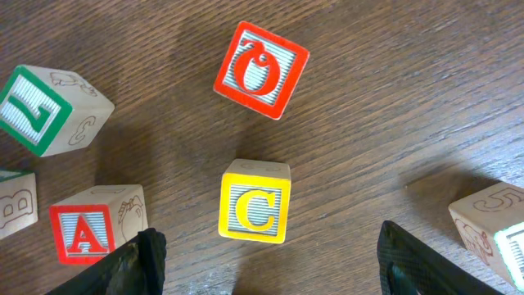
What two moves in the plane at right angles to the fingers would put the TCP in line with the red numeral cube at 264,61? I need it in cm.
Answer:
Right 0.2 cm; up 5.7 cm
Given the gripper's current pointing direction, how far ahead of the fingertips is the red numeral cube at 264,61? I need it in cm.
Answer:
3.9 cm
